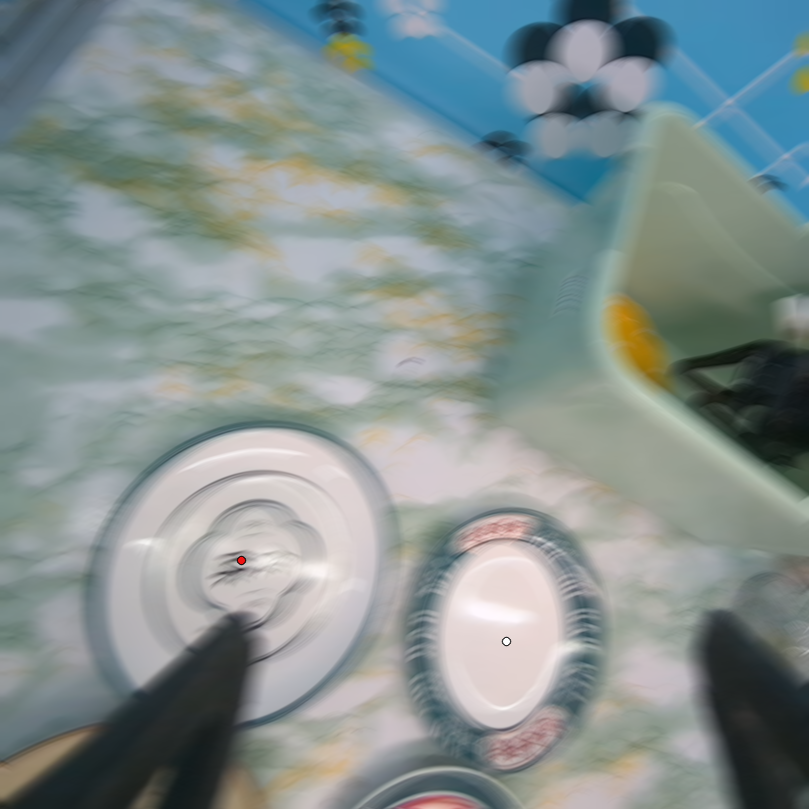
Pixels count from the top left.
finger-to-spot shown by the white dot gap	13.2 inches
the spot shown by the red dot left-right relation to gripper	Left
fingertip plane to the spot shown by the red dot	6.6 inches
